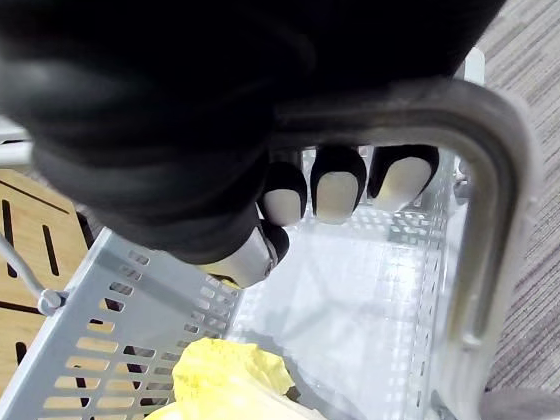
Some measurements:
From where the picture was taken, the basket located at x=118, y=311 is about 24.6 cm away.
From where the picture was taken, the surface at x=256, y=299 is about 36.6 cm away.
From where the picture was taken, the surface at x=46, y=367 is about 20.2 cm away.
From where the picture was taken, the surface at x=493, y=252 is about 7.2 cm away.
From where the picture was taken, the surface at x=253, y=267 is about 9.8 cm away.
